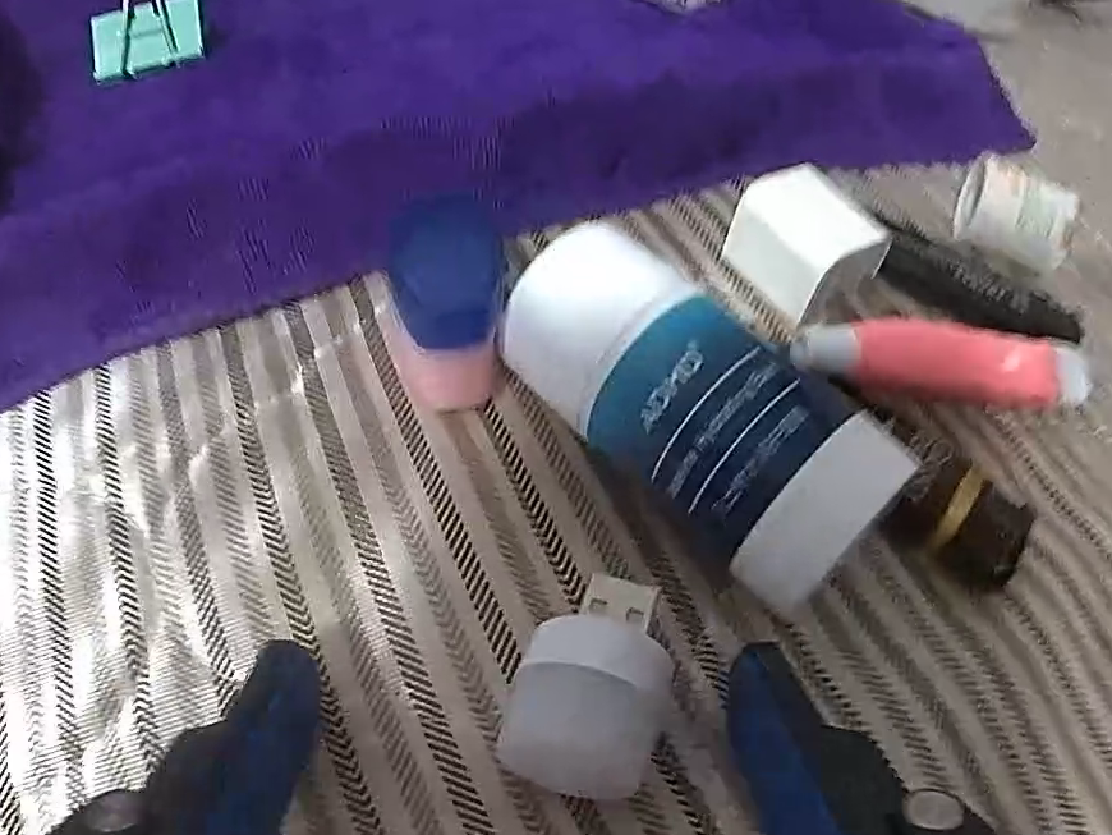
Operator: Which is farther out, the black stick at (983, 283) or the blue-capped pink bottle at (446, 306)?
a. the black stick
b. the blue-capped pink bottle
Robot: a.
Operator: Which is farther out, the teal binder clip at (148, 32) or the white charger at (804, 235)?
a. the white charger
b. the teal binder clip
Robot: b.
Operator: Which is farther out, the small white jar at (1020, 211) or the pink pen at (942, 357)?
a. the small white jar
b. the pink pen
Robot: a.
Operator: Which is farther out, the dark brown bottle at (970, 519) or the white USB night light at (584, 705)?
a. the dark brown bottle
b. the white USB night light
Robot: a.
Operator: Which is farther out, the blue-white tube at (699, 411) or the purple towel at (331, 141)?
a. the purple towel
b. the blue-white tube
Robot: a.
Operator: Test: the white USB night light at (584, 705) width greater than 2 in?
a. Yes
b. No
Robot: b.
